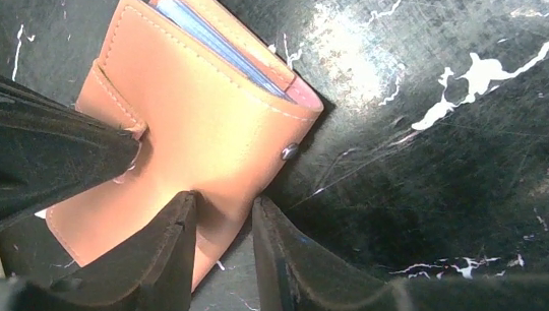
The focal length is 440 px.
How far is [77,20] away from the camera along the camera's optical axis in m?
0.173

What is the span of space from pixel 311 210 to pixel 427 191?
0.118 ft

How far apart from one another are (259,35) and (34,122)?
7.3 cm

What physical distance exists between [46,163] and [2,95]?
23 millimetres

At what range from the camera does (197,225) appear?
150 mm

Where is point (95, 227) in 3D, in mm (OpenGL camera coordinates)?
(-71, -28, -167)

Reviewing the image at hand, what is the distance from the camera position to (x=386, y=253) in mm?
138

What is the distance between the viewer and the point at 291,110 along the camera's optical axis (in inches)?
5.00

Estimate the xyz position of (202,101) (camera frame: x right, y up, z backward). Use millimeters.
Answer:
(-22, 17, -133)

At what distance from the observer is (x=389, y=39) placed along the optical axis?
0.414ft

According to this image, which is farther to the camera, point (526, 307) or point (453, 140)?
point (453, 140)

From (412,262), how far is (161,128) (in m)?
0.089

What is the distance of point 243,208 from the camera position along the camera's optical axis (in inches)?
5.69

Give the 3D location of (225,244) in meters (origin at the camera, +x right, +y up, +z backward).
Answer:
(-0.017, -0.030, -0.150)

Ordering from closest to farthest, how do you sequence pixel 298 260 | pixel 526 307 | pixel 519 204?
pixel 526 307, pixel 298 260, pixel 519 204

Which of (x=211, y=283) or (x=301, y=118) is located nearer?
(x=301, y=118)

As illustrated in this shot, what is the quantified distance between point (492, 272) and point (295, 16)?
0.093 m

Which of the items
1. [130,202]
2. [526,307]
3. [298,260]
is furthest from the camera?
[130,202]

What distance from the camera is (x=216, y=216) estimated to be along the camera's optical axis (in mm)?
146

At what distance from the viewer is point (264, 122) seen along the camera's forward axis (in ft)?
0.418

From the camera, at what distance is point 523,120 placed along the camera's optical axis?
0.117m

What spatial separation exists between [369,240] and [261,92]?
0.057m

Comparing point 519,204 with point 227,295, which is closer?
point 519,204
